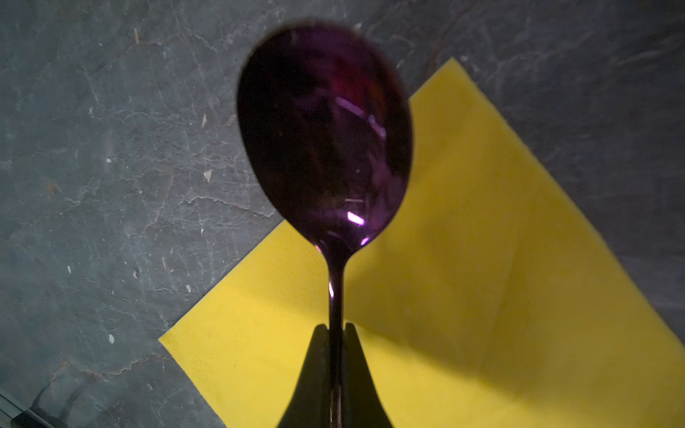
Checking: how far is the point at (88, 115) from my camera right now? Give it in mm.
142 millimetres.

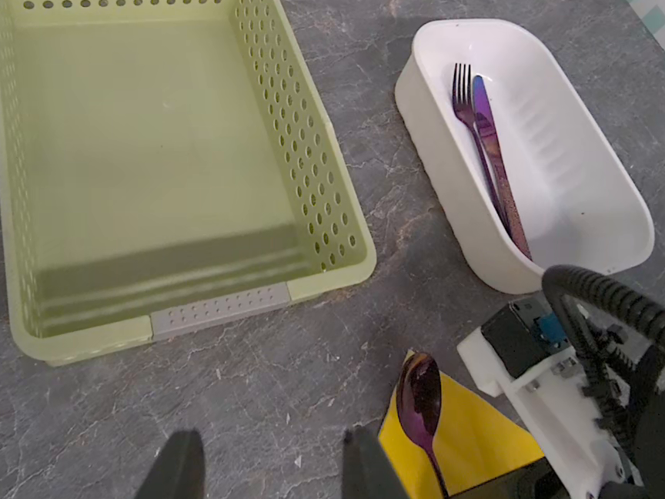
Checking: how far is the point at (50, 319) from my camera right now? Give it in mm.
323 millimetres.

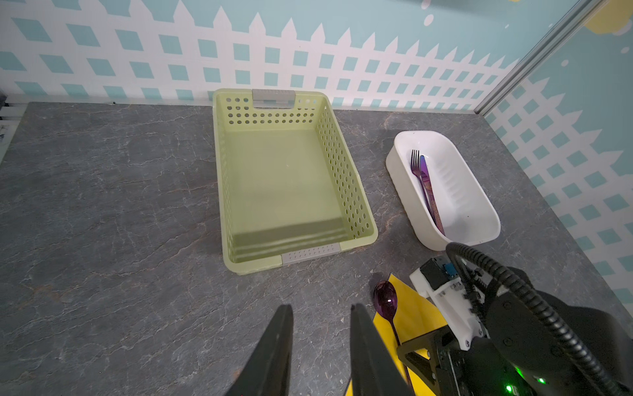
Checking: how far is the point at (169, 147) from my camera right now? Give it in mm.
399 millimetres.

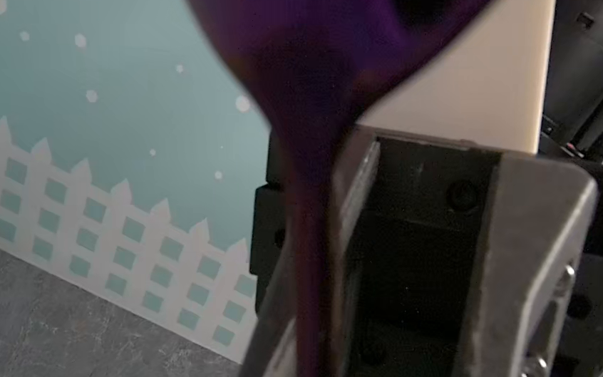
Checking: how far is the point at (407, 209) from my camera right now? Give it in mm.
121 millimetres.

